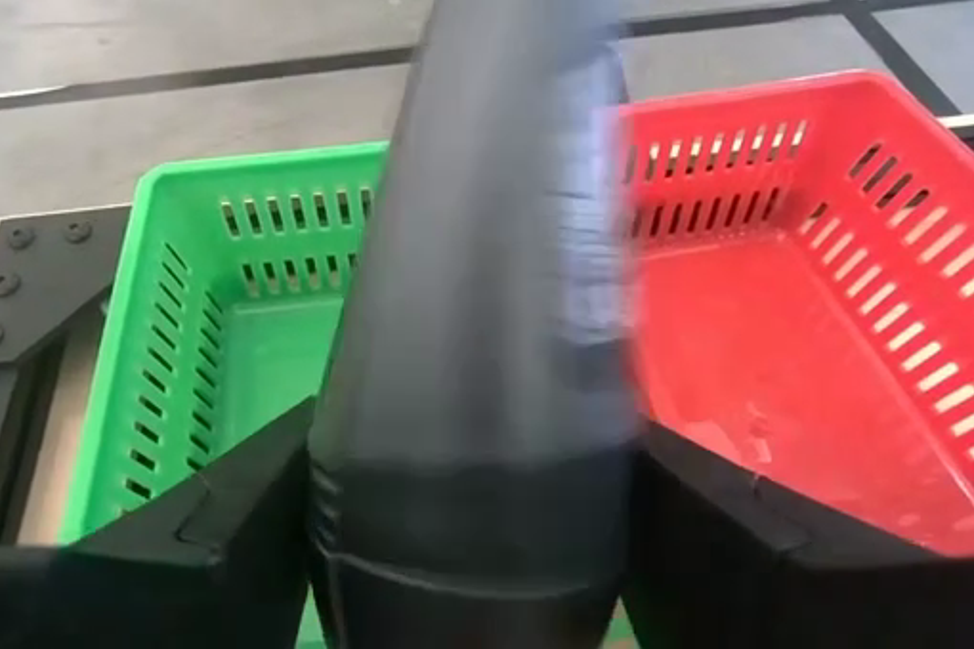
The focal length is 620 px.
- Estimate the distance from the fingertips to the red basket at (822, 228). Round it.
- 7 in away.
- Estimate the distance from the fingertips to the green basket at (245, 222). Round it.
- 4 in away.
